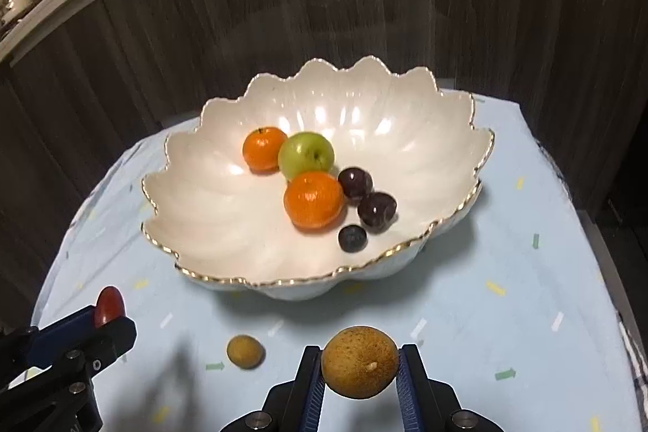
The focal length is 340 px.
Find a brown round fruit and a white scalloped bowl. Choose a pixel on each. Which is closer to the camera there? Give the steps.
Brown round fruit: at (359, 360), depth ≈ 10.7 cm
White scalloped bowl: at (221, 218), depth ≈ 28.8 cm
Comparison: 10.7 < 28.8
Answer: brown round fruit
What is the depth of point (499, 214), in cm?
26.4
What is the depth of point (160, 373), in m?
0.216
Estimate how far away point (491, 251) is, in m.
0.246
